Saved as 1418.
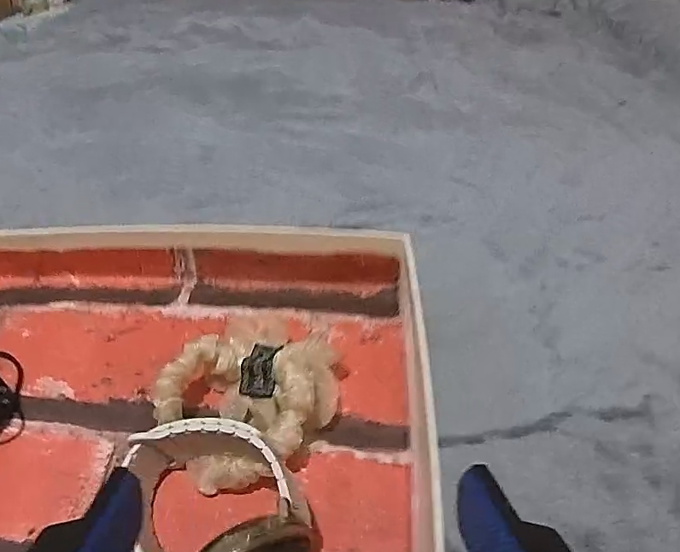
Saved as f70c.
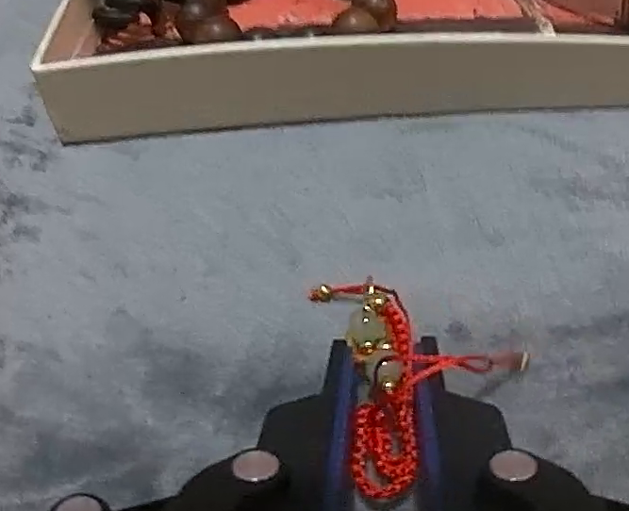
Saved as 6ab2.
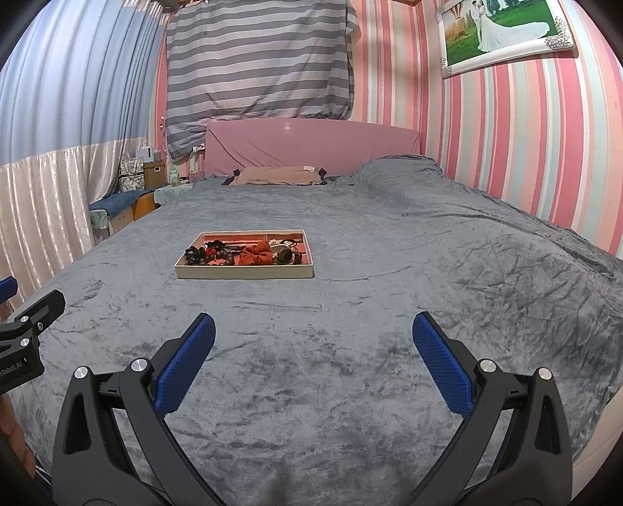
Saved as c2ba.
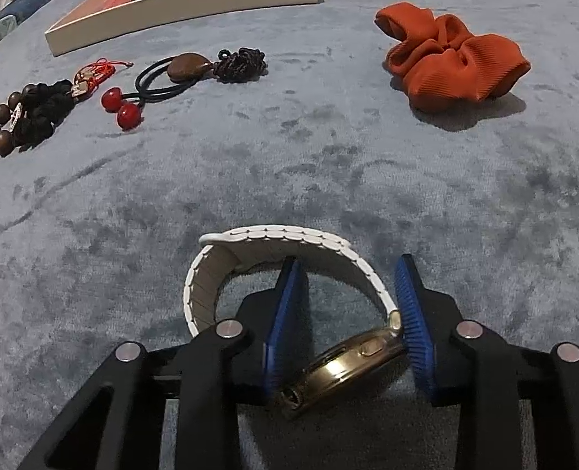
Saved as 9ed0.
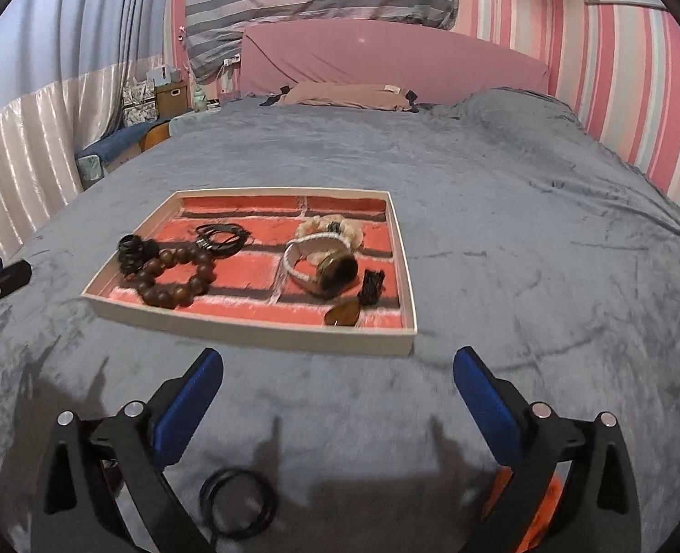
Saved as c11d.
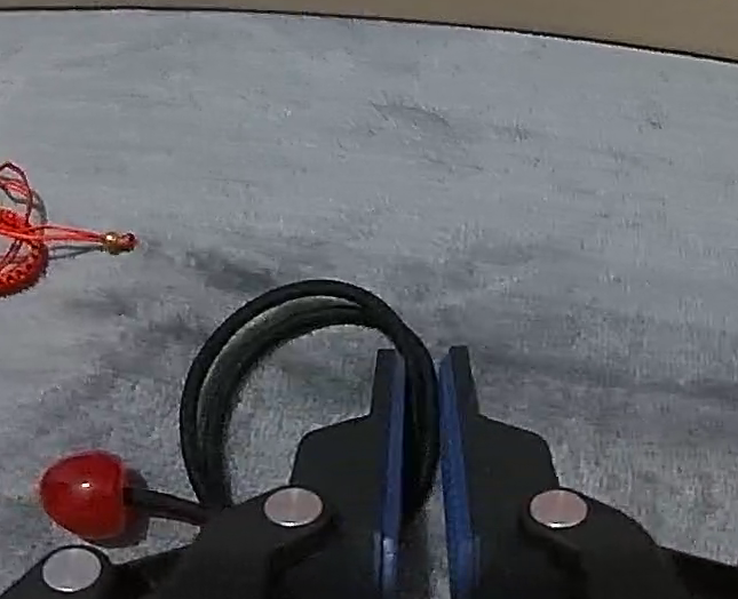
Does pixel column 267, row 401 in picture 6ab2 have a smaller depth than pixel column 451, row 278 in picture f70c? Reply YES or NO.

NO

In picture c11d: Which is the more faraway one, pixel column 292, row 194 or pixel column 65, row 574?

Pixel column 292, row 194

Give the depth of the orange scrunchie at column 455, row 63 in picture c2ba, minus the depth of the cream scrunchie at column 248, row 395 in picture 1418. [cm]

-7 cm

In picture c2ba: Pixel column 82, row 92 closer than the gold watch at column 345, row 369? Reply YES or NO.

NO

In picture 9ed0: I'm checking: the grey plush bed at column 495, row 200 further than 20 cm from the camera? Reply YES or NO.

YES

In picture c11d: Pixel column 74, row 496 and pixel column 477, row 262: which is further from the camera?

Pixel column 477, row 262

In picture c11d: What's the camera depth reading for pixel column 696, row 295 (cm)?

~14 cm

